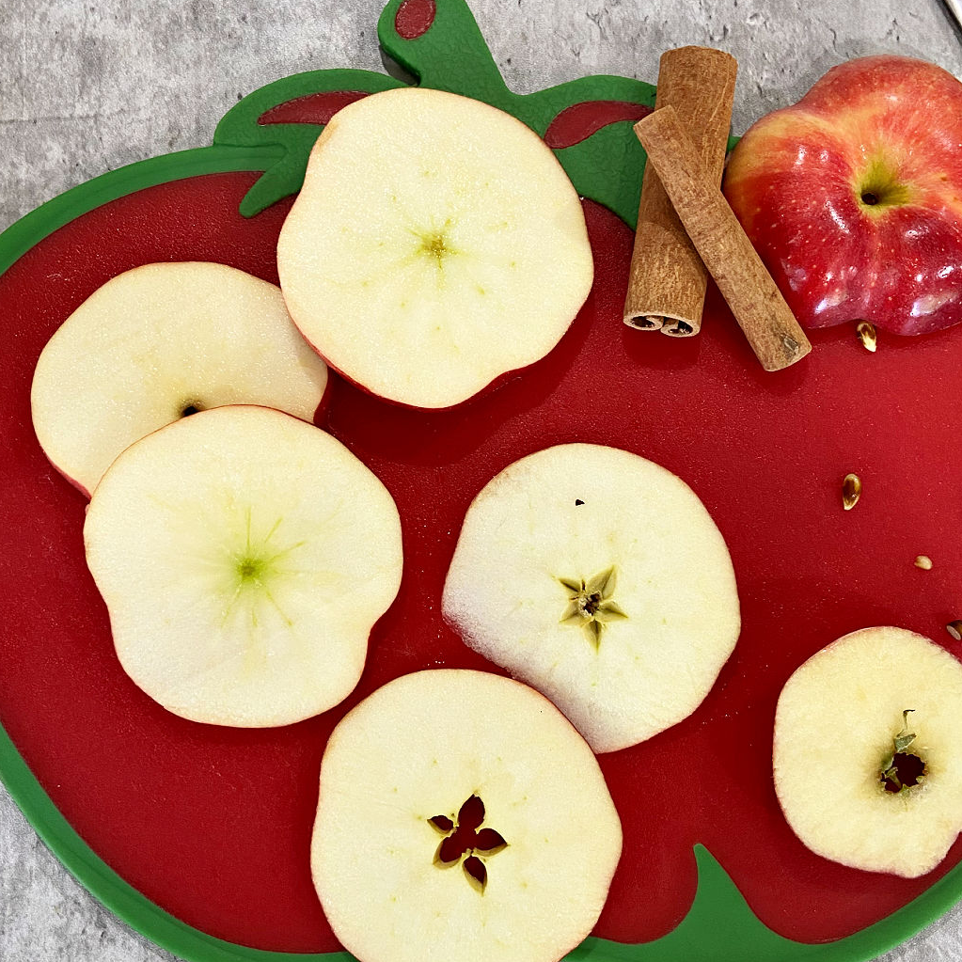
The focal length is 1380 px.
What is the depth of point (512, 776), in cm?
32.0
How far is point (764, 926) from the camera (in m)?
0.34
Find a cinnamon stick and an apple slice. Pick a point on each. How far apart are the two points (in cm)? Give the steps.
Cinnamon stick: pixel (656, 219), depth ≈ 34.7 cm
Apple slice: pixel (462, 836), depth ≈ 32.3 cm
Offset in the image plane ≈ 15.8 cm
Depth offset = 34.7 - 32.3 = 2.4 cm
Distance = √(offset in the image plane² + depth offset²) = √(15.8² + 2.4²) = 16.0 cm
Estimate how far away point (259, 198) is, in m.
0.35
